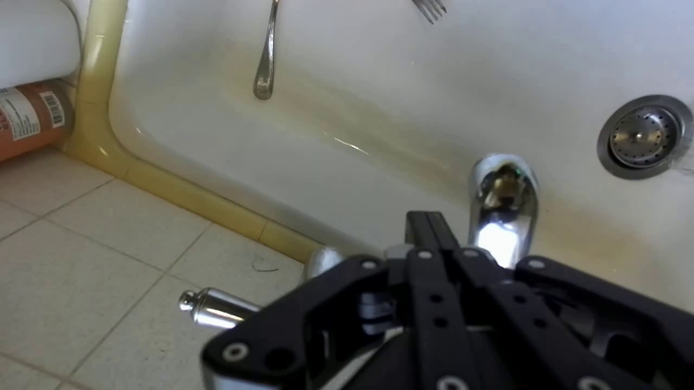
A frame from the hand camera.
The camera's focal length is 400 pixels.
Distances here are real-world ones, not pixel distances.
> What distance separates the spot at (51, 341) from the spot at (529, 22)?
542mm
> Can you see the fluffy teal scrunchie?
nope
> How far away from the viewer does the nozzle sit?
170mm
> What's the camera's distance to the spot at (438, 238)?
141mm
